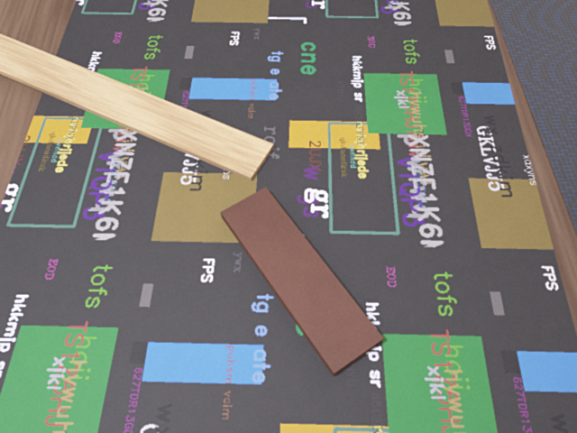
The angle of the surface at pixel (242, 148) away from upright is 90°.
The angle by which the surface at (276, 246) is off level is 0°.
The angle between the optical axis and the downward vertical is 31°.
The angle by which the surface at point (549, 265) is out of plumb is 90°.
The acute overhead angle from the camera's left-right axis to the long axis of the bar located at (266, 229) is 56°.
